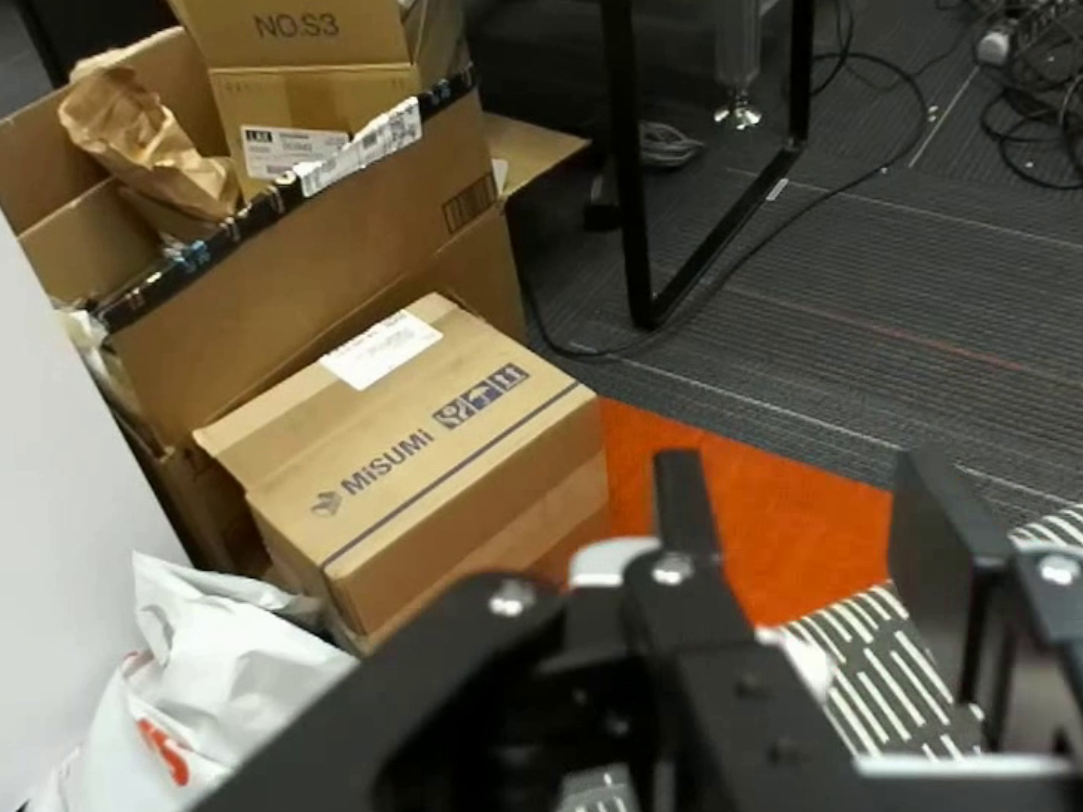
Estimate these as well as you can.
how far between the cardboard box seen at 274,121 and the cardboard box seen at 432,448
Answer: approx 0.386 metres
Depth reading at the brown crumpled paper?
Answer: 1.118 metres from the camera.
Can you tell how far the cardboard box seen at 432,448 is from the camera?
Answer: Roughly 0.921 metres.
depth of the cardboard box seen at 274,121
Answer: 1.065 metres from the camera.
